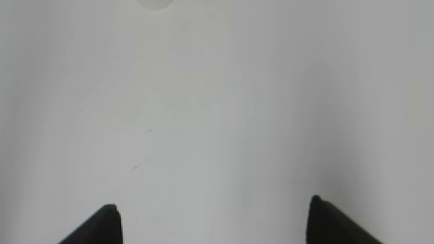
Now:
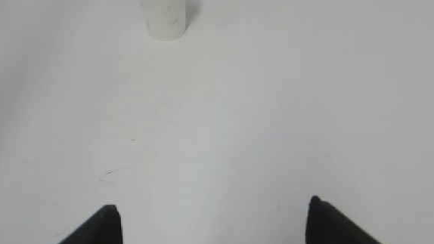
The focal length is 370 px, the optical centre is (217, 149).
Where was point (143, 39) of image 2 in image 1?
[134, 11]
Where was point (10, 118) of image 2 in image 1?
[29, 123]
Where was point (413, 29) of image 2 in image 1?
out of view
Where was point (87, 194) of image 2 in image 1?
[117, 191]
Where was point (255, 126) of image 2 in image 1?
[261, 100]
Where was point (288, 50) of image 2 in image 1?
[287, 2]
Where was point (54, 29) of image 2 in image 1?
[42, 12]
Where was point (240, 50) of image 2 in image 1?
[237, 10]
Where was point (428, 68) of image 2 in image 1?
out of view
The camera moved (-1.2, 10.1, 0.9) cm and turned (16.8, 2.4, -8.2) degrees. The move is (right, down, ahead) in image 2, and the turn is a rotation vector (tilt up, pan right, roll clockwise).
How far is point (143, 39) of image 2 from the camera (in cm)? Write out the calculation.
Same point in image 1: (134, 11)
Lens distortion: small
Without the rotation = (134, 11) rotated by (-16.8, -2.4, 8.2) degrees = (135, 114)
Parallax in y = 114 − 39 = 75 px
Pixels from centre = 114 − 149 = -35 px
Depth = (focal length × move down − pixels from centre × move ahead) ÷ parallax = (370 × 10.1 − (-35) × 0.9) ÷ 75 = (3737 − (-31.5)) ÷ 75 = 3768.5 ÷ 75 = 50.2 cm
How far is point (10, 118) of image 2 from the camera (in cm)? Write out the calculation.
Same point in image 1: (29, 123)
Lens distortion: small
Without the rotation = (29, 123) rotated by (-16.8, -2.4, 8.2) degrees = (5, 204)
Parallax in y = 204 − 118 = 86 px
Pixels from centre = 204 − 149 = 55 px
Depth = (focal length × move down − pixels from centre × move ahead) ÷ parallax = (370 × 10.1 − 55 × 0.9) ÷ 86 = (3737 − 49.5) ÷ 86 = 3687.5 ÷ 86 = 42.9 cm
